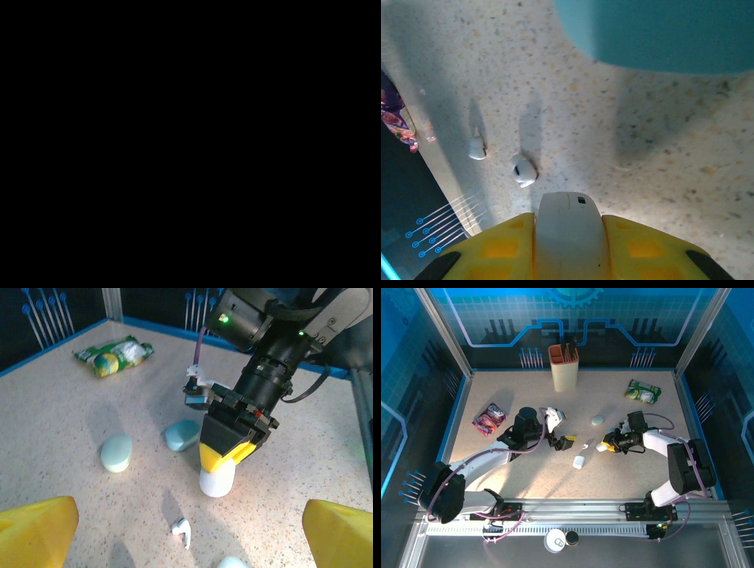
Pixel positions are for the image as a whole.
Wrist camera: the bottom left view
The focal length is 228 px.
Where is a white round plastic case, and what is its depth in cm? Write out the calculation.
Pixel: (217, 478)
Edge pixels: (200, 485), (234, 475)
Size in pixels = sqrt((234 - 200)**2 + (485 - 475)**2) = 35 px
True size ~ 4.7 cm
Depth = focal length * true size / size in pixels = 228 * 4.7 / 35 = 30.6 cm
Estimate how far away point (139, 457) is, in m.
0.35
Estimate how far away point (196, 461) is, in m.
0.35
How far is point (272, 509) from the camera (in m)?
0.30
